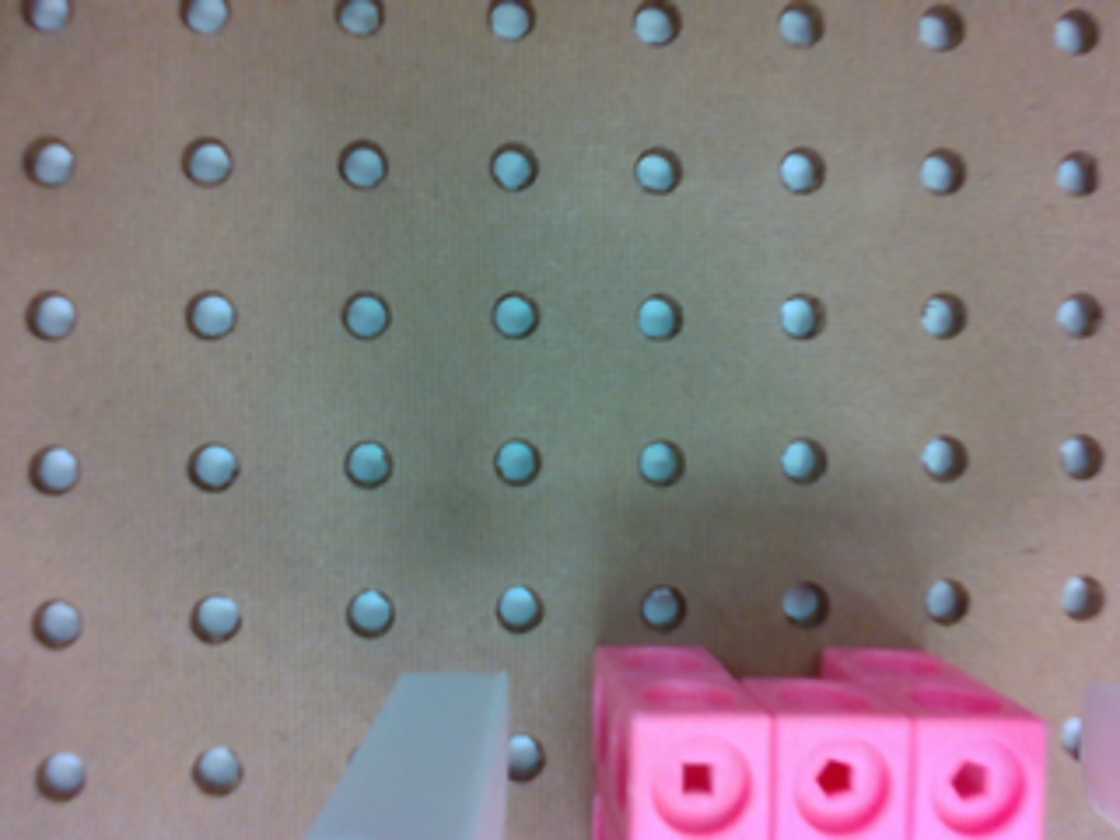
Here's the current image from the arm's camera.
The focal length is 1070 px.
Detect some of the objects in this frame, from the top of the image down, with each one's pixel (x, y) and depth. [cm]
1. pink plastic block: [838, 663]; 18.2 cm
2. pink plastic block: [680, 747]; 14.9 cm
3. pink plastic block: [841, 754]; 15.1 cm
4. pink plastic block: [978, 754]; 15.3 cm

